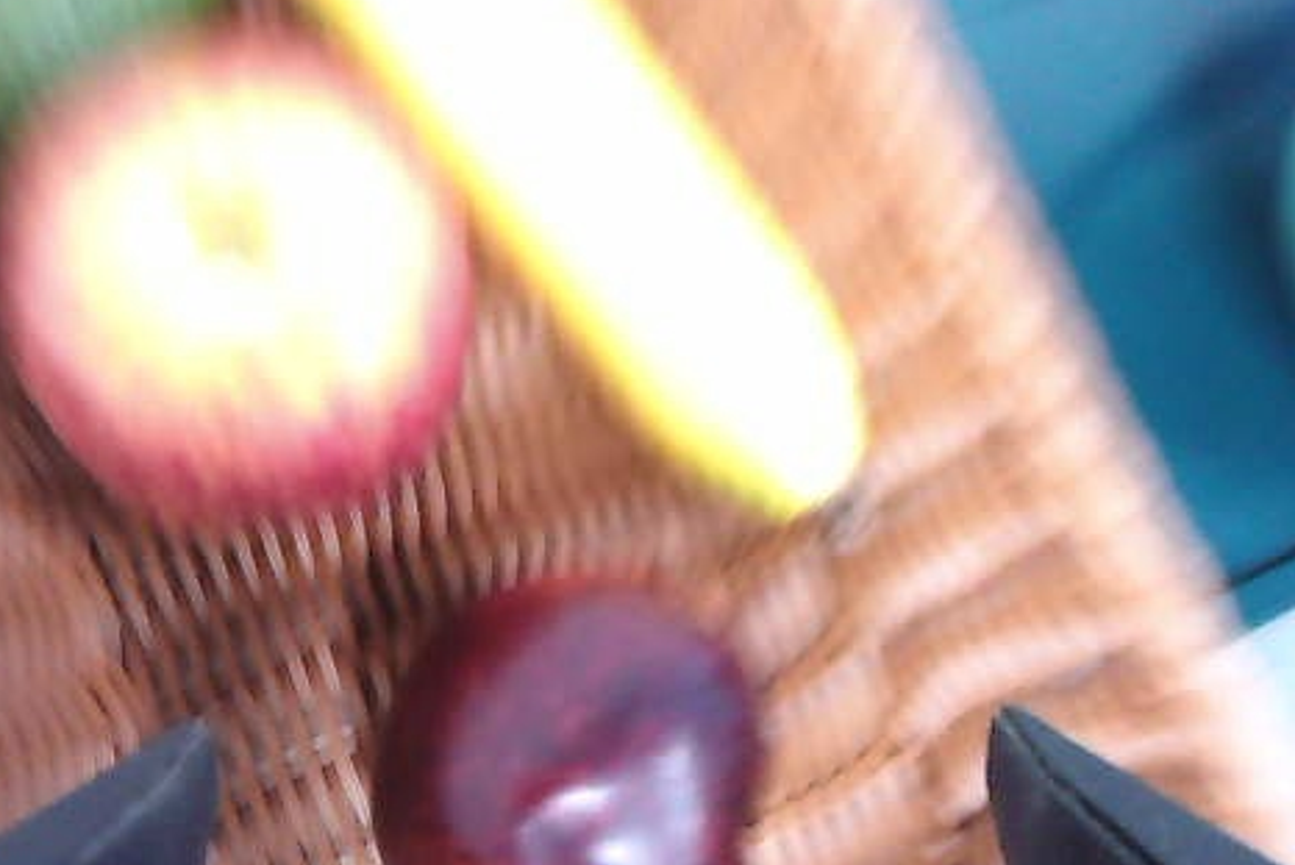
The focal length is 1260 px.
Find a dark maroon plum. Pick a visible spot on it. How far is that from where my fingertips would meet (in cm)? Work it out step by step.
Where the fingertips would meet: at (617, 750), depth ≈ 12.3 cm
Dark maroon plum: at (571, 744), depth ≈ 18.0 cm
Forward = object depth - fingertip depth = 18.0 - 12.3 = 5.7 cm
Right of the fingertips ≈ -0.6 cm
Down from the fingertips ≈ 1.3 cm
Distance = √(forward² + right² + down²) = √(5.7² + (-0.6)² + 1.3²) = 5.9 cm
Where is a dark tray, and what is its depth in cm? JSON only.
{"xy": [1151, 48], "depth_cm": 30.8}
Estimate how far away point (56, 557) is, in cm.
22.4
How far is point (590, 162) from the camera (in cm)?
22.4
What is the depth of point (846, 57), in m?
0.223
